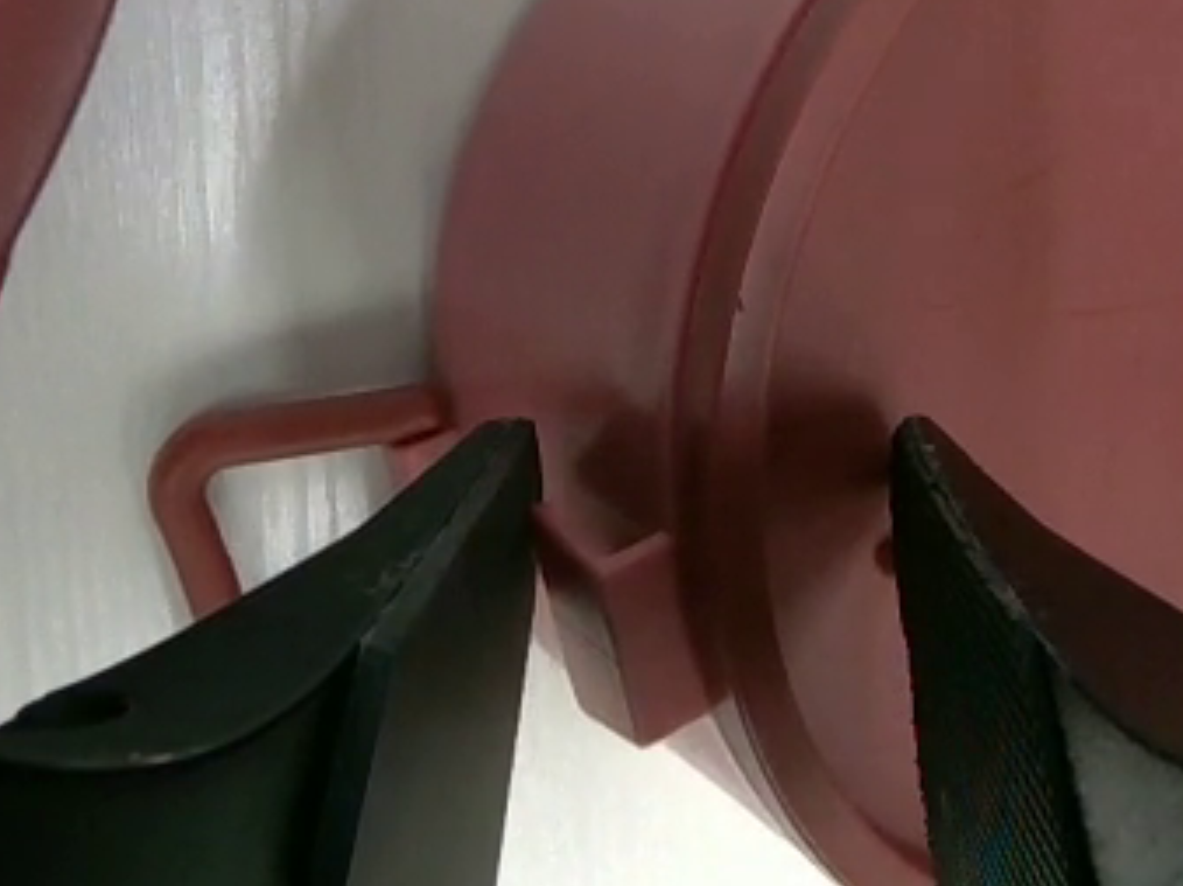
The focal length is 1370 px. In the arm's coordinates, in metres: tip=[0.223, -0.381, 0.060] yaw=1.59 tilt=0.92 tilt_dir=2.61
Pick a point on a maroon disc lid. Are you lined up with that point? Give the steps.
Maroon disc lid: pixel (1069, 134)
Going straight down, the gripper lands at: (702, 455)
Gap right in the image: about 0.044 m
Gap up in the image: about 0.034 m
Image right, in the arm's axes = (cos(yaw), sin(yaw)) = (cos(1.59), sin(1.59)) = (-0.019, 1.000)
Image up, in the arm's axes = (-sin(yaw), cos(yaw)) = (-1.000, -0.019)
Move = gap right * image right + gap up * image up = 0.044 * (-0.019, 1.000) + 0.034 * (-1.000, -0.019) = (-0.035, 0.043) m
Goal = tip + move = (0.223, -0.381) + (-0.035, 0.043) = (0.188, -0.338) m
Length of the move = sqrt((-0.035)^2 + 0.043^2) = 0.055 m
Lined up (within 0.02 m)? 0.055 >= 0.02, so no
